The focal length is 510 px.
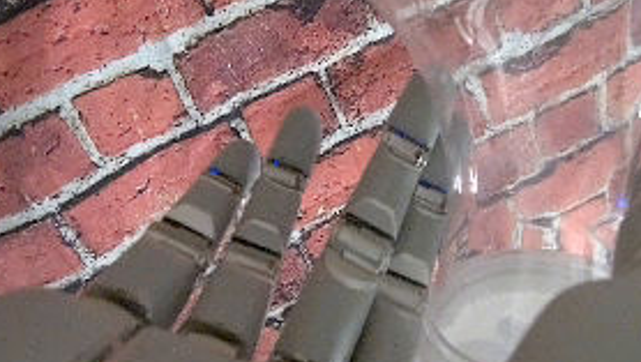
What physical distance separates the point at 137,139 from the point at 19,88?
9.7 centimetres

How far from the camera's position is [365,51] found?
20.82 inches

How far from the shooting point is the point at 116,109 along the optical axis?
0.497 m

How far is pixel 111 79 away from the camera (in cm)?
49.2

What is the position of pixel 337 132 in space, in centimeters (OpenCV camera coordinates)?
(2.1, -4.4, 53.9)

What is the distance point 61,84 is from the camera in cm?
47.8

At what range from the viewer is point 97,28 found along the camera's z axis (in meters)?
0.479

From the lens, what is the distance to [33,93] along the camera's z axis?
0.475 meters

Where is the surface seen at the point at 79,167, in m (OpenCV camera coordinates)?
(-0.218, -0.009, 0.497)

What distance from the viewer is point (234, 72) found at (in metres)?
0.514

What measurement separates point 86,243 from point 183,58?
0.188 m

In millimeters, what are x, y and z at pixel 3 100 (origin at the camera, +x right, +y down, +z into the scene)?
(-266, -60, 472)

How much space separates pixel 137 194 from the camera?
0.520 metres

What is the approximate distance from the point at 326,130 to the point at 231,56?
0.111 meters

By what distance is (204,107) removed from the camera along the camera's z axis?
515mm

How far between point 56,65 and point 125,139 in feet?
0.251
